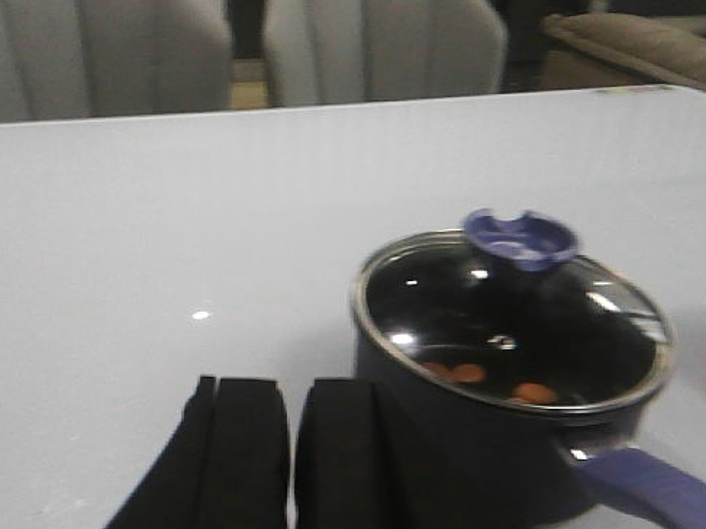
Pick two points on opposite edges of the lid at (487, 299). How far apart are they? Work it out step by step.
True span ≈ 16.9 cm
Edge pixels: (369, 258), (668, 362)
Span in the image = √((668 − 369)² + (362 − 258)²) = 317 px
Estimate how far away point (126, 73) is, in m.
1.29
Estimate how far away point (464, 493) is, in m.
0.08
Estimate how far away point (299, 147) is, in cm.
83.1
